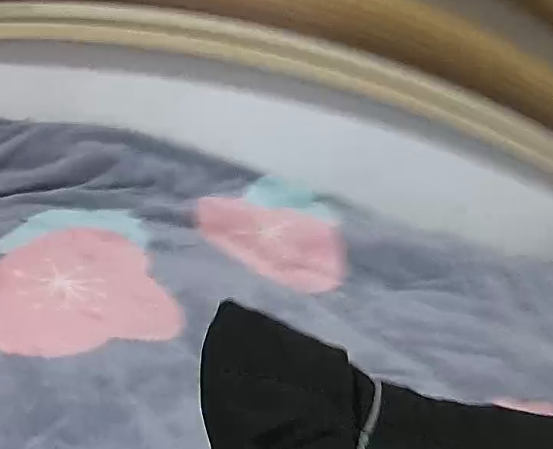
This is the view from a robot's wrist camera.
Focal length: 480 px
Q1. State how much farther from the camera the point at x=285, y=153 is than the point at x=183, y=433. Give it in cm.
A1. 46.8 centimetres

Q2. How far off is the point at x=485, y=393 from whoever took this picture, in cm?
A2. 50.5 centimetres

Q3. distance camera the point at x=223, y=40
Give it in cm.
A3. 68.1 centimetres

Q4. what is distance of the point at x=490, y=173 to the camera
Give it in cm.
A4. 86.2 centimetres

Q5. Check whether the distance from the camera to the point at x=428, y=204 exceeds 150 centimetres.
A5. no

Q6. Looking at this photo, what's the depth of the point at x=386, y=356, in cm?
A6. 51.5 centimetres

